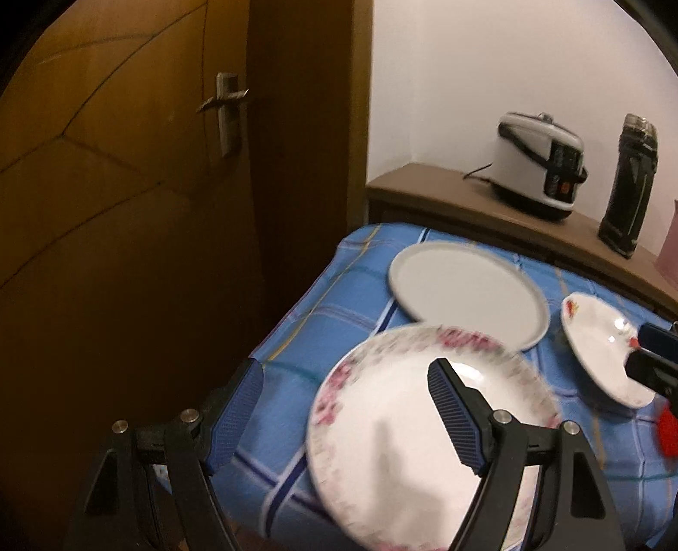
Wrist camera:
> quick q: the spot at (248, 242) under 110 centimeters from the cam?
Yes
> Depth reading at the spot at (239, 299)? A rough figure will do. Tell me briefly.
The z-distance from the camera to the spot at (239, 299) is 55 centimeters.
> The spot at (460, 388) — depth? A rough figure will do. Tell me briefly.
The spot at (460, 388) sits 9 centimeters from the camera.
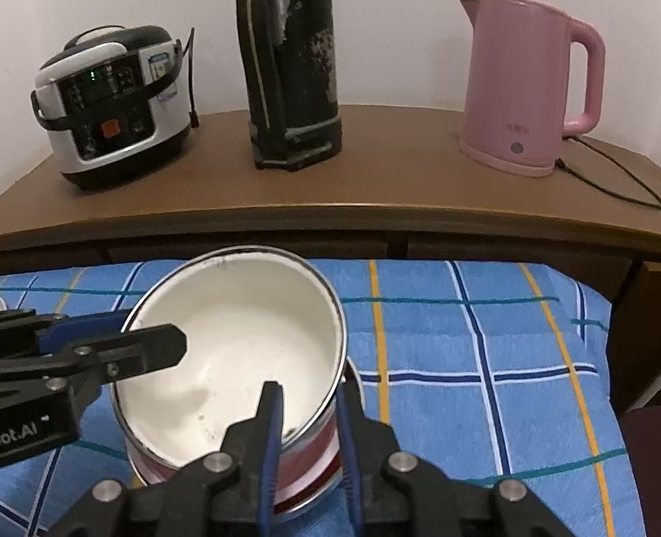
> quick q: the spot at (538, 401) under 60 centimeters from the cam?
Yes
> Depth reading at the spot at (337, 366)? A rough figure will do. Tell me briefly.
The z-distance from the camera to the spot at (337, 366) is 13 centimeters.
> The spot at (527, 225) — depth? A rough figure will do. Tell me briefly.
The spot at (527, 225) sits 35 centimeters from the camera.
